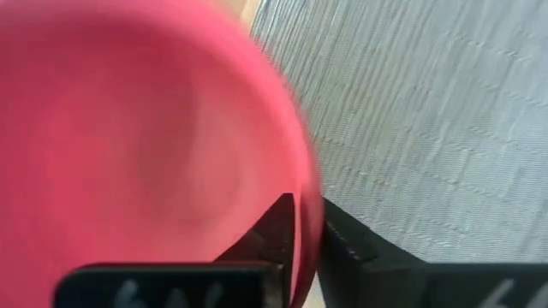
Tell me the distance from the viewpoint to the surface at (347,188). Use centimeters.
16.2 centimeters

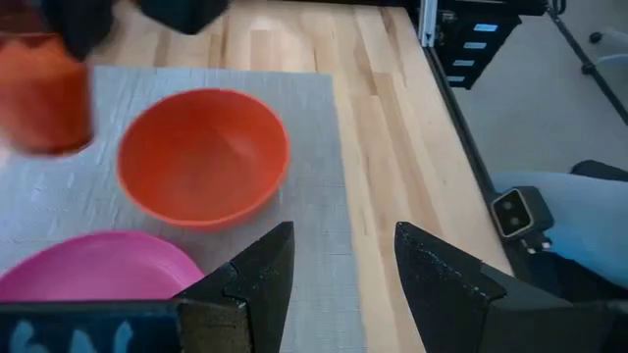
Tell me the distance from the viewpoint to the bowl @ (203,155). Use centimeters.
35.1 centimeters

